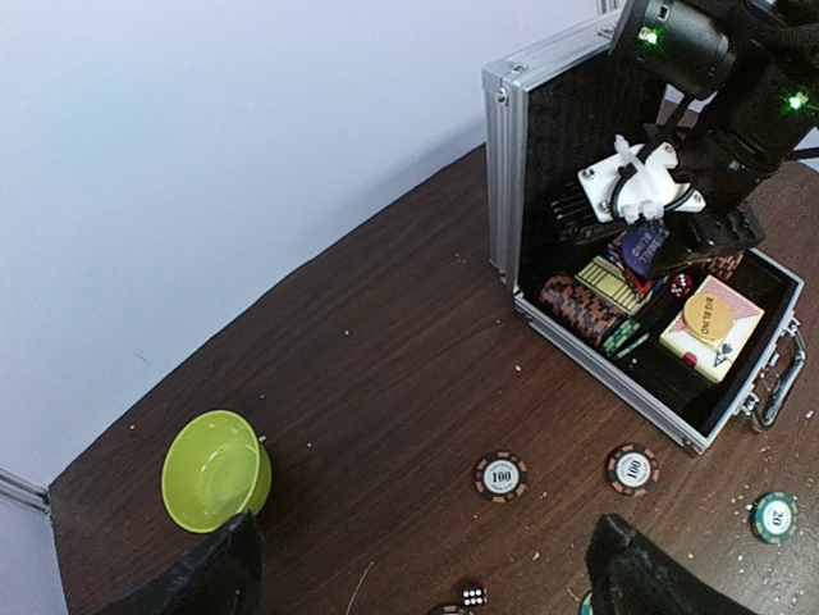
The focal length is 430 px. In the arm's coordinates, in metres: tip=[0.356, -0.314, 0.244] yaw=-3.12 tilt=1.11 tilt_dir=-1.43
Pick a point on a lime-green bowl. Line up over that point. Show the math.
Lime-green bowl: pixel (218, 464)
Going straight down, the gripper lands at: (504, 587)
Error right in the picture ≈ -0.260 m
Error up in the picture ≈ 0.105 m
Picture right, in the arm's axes = (cos(yaw), sin(yaw)) = (cos(-3.12), sin(-3.12)) = (-1.000, -0.022)
Picture up, in the arm's axes = (-sin(yaw), cos(yaw)) = (0.022, -1.000)
Move = error right × picture right + error up × picture up = -0.260 × (-1.000, -0.022) + 0.105 × (0.022, -1.000) = (0.262, -0.099) m
New position = tip + move = (0.356, -0.314) + (0.262, -0.099) = (0.618, -0.413) m
Distance to move = √(0.262² + (-0.099)²) = 0.280 m
Lined up before moving (within 0.02 m)? 0.280 ≥ 0.02, so no
